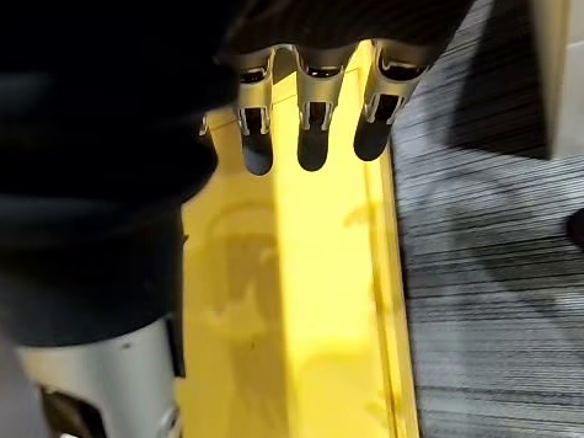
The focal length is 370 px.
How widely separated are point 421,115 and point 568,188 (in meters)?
0.205

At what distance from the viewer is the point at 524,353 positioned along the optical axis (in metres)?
0.465

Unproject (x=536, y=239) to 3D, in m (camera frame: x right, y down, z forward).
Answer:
(0.304, 0.025, 0.461)

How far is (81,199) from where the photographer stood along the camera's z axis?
0.047 meters

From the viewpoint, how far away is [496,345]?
0.481 meters

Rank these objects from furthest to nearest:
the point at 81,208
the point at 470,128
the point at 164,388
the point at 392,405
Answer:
the point at 470,128 → the point at 392,405 → the point at 164,388 → the point at 81,208

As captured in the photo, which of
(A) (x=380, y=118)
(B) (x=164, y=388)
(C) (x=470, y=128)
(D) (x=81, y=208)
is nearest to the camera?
(D) (x=81, y=208)

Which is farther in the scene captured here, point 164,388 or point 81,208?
point 164,388

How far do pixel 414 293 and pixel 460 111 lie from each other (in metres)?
0.261

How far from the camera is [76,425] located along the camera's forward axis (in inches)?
2.38

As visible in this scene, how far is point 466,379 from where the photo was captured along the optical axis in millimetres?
497

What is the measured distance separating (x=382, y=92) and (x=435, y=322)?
18.69 inches

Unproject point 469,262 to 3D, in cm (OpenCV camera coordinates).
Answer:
(24.0, 5.9, 50.2)

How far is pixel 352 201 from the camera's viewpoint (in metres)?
0.387

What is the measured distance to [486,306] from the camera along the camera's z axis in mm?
489

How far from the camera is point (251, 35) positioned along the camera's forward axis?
65mm

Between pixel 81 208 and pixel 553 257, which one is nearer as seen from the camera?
pixel 81 208

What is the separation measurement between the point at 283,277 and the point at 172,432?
1.119 ft

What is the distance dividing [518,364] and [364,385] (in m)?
0.234

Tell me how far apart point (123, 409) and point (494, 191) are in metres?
0.519

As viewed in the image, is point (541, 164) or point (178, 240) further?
point (541, 164)

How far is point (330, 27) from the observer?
2.64 inches

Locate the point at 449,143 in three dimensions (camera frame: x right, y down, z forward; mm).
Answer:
(218, -104, 515)
